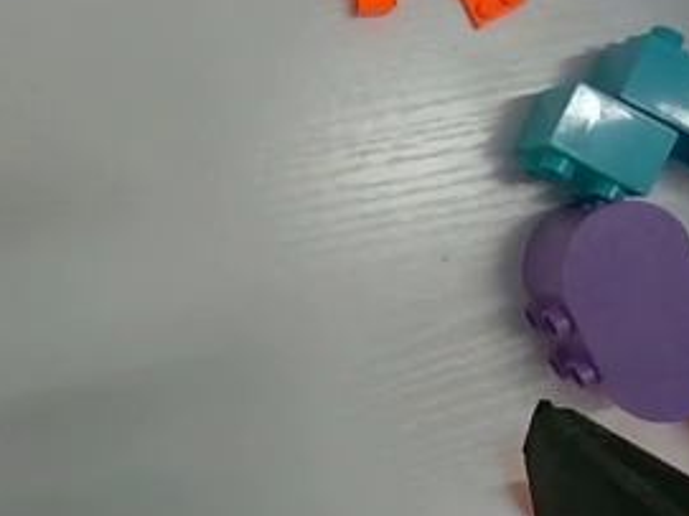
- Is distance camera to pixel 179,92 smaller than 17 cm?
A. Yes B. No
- B
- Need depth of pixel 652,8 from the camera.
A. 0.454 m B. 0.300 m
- B
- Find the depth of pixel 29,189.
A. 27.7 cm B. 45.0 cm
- A
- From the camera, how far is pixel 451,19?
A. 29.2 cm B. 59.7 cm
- A
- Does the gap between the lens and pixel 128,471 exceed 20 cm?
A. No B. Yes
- B
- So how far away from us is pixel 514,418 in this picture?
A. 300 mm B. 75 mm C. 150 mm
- A
